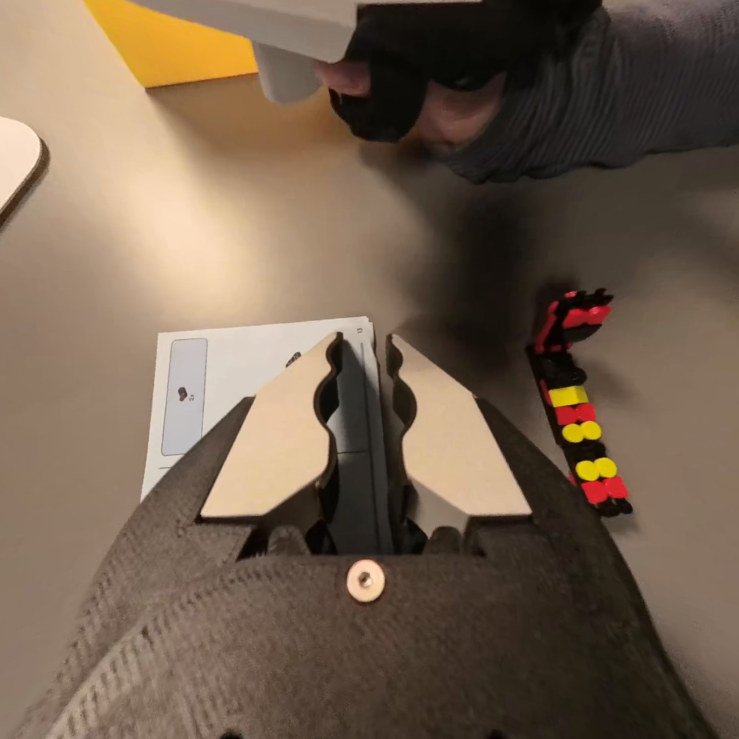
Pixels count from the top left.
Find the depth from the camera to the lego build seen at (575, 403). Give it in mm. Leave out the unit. 140
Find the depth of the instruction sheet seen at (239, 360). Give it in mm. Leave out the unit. 149
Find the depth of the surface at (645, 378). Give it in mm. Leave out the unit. 154
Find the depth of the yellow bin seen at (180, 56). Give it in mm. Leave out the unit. 186
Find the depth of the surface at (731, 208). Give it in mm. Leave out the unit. 185
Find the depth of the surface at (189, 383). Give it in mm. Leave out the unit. 145
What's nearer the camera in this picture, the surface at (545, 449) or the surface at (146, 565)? surface at (146, 565)
